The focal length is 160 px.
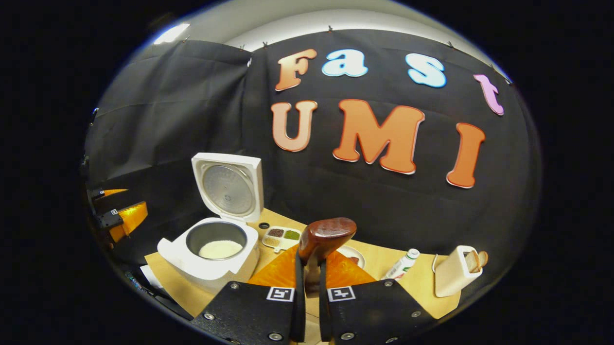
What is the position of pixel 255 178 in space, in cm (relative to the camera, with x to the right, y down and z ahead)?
(-12.6, 1.7, 36.9)

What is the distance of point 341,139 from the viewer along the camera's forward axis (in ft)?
2.194

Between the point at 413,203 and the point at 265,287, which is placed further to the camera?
the point at 413,203

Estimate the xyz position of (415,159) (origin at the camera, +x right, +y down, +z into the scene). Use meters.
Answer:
(0.439, -0.062, 0.519)

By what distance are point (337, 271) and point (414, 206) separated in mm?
648

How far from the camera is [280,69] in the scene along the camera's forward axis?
737 millimetres

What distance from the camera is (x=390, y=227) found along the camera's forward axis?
0.616m

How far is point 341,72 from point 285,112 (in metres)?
0.389

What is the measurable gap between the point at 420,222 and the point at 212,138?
1.435 m

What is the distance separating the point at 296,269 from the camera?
0.290 ft

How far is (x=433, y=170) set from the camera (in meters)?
0.482

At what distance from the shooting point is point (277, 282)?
73 millimetres

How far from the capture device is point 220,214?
482 millimetres

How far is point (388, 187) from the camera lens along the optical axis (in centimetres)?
60.1

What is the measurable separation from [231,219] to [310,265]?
1.543ft

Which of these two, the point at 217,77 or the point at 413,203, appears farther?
the point at 217,77

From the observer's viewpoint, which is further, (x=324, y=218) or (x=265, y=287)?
(x=324, y=218)

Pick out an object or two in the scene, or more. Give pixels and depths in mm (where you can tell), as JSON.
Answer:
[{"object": "chopstick holder", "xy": [452, 277]}, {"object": "rice cooker", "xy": [213, 251]}, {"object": "seasoning tray", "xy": [282, 237], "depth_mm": 640}, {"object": "small bottle", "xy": [402, 265], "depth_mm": 307}]
